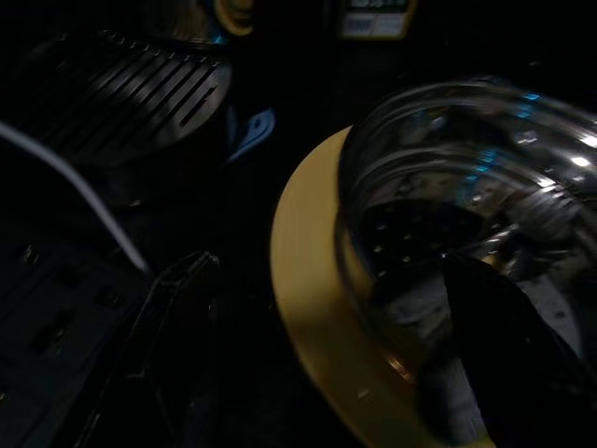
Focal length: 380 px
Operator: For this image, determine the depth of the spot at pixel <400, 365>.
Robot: ~148 mm
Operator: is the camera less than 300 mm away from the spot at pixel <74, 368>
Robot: Yep
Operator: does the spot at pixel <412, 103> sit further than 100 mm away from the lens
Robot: Yep
